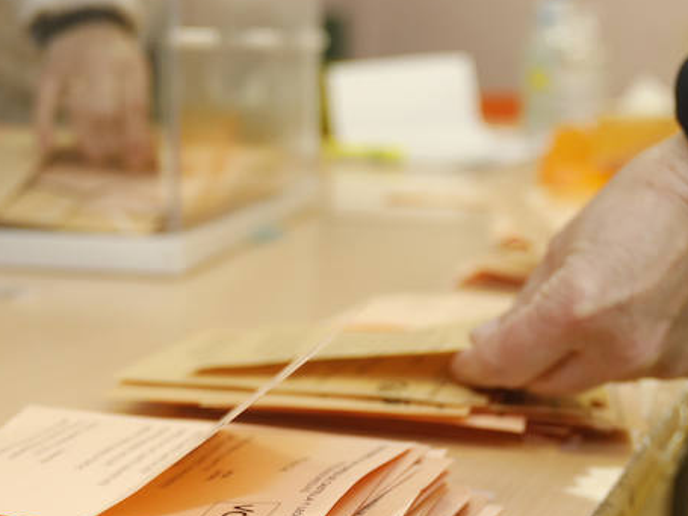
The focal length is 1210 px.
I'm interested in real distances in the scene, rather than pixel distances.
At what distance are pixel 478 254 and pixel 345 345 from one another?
46cm

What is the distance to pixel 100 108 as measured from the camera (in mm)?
960

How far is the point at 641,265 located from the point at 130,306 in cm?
40

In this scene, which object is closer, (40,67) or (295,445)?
(295,445)

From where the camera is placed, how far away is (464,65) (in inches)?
82.3

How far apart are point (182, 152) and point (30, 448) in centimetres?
52

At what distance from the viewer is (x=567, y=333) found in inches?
22.0

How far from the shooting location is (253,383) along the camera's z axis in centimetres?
56

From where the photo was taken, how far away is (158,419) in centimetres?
54

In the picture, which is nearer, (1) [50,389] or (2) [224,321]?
(1) [50,389]

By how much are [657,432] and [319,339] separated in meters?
0.17

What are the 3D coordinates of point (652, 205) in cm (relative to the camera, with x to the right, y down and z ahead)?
(15, -3, 59)

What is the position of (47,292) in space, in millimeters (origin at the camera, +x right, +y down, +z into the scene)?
(-216, 25, 879)

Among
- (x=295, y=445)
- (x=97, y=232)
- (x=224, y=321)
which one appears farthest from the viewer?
(x=97, y=232)

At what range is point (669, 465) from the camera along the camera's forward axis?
599 mm

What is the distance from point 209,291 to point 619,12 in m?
5.56

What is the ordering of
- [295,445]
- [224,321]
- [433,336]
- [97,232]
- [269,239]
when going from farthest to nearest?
[269,239], [97,232], [224,321], [433,336], [295,445]

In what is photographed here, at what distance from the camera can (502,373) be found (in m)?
0.57

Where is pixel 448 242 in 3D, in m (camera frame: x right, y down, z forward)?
(0.09, -0.01, 1.10)

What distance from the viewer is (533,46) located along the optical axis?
2.19 m

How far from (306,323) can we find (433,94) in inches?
50.8

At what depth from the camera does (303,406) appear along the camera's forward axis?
0.54 meters

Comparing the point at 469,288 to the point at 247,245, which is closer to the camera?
the point at 469,288
